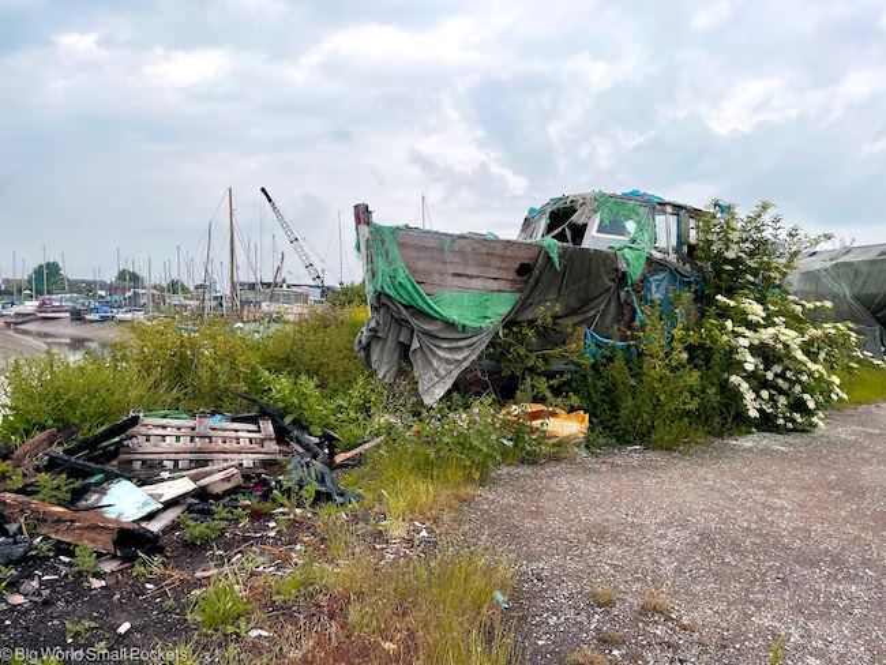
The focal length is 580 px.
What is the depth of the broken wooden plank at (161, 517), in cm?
419.1
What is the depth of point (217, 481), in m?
4.79
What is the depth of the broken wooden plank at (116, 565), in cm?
363.1
